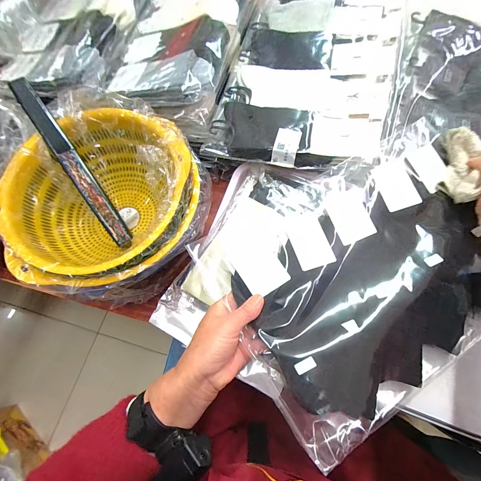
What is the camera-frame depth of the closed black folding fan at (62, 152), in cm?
38.9
